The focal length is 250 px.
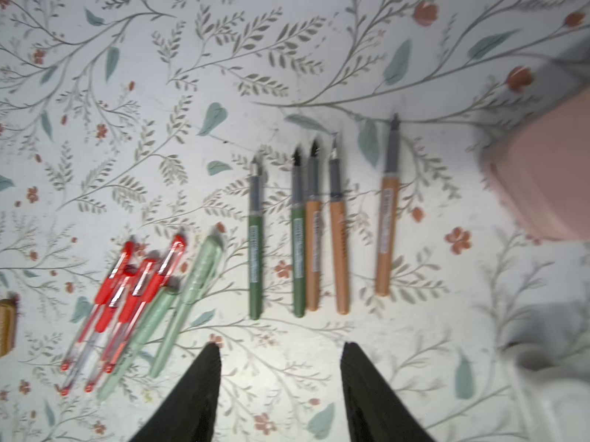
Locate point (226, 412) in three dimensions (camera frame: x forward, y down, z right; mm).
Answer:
(82, 59, -23)

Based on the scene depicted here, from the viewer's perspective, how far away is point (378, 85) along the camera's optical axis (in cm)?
18.4

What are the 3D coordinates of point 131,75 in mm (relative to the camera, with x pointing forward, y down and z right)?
(222, -127, -153)

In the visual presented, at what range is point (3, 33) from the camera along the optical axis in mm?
247

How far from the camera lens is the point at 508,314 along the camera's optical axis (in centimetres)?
17.6

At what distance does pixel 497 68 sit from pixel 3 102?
45.9 centimetres

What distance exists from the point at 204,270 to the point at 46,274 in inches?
7.60

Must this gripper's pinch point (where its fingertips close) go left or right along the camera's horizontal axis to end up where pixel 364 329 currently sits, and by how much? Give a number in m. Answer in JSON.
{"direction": "right", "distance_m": 0.056}

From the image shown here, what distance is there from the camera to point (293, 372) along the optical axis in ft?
0.676

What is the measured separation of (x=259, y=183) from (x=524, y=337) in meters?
0.212

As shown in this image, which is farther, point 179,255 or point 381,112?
point 179,255

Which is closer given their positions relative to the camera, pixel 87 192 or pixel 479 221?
pixel 479 221

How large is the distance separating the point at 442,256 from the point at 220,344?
0.628ft

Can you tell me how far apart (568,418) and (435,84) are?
0.647ft

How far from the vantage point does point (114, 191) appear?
23.1 cm

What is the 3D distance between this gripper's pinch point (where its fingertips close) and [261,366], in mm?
136

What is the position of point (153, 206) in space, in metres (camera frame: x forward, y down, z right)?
(0.224, -0.013, -0.131)

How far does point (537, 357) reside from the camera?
167 millimetres

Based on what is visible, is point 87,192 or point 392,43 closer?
point 392,43

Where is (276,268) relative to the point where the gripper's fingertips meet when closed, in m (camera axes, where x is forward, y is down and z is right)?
(0.109, -0.013, -0.013)

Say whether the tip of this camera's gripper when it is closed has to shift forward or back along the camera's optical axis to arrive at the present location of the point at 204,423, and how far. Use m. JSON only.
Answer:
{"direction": "back", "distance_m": 0.036}

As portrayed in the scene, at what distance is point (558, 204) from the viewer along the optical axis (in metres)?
0.144

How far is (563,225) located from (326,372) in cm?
17.6

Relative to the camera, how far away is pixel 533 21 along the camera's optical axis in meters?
0.166

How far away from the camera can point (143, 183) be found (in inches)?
8.86
